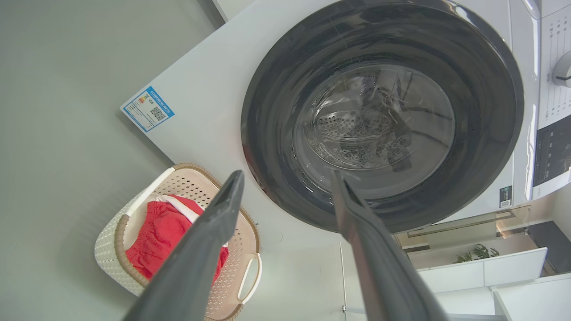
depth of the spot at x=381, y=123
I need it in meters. Maybe 0.445 meters.
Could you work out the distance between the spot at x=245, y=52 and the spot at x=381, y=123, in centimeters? It comes to 29.5 centimeters.
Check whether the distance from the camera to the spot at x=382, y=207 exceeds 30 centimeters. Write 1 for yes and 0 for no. 1
